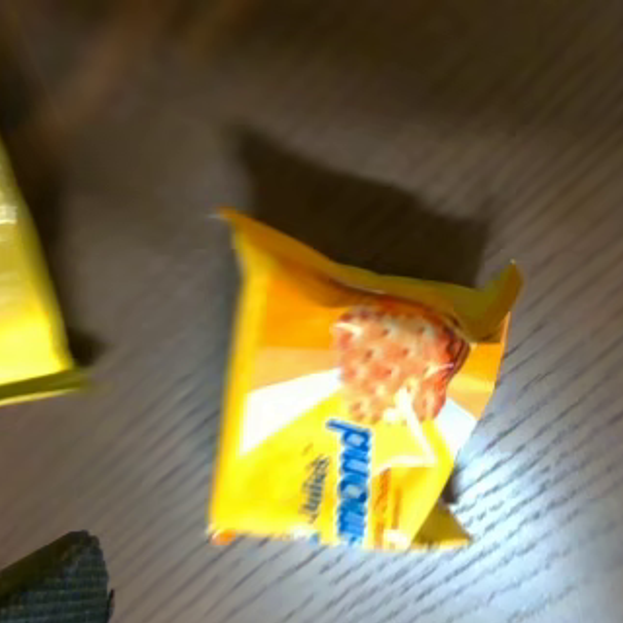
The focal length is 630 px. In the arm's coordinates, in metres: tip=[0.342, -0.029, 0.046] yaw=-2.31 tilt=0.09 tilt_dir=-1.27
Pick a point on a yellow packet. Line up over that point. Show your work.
Yellow packet: pixel (366, 351)
Going straight down, the gripper lands at: (377, 464)
Error right in the picture ≈ -0.002 m
Error up in the picture ≈ 0.025 m
Picture right, in the arm's axes = (cos(yaw), sin(yaw)) = (cos(-2.31), sin(-2.31)) = (-0.674, -0.739)
Picture up, in the arm's axes = (-sin(yaw), cos(yaw)) = (0.739, -0.674)
Move = error right * picture right + error up * picture up = -0.002 * (-0.674, -0.739) + 0.025 * (0.739, -0.674) = (0.020, -0.015) m
New position = tip + move = (0.342, -0.029) + (0.020, -0.015) = (0.362, -0.044) m
Distance to move = sqrt(0.020^2 + (-0.015)^2) = 0.025 m
Already lined up (within 0.02 m)? 0.025 >= 0.02, so no
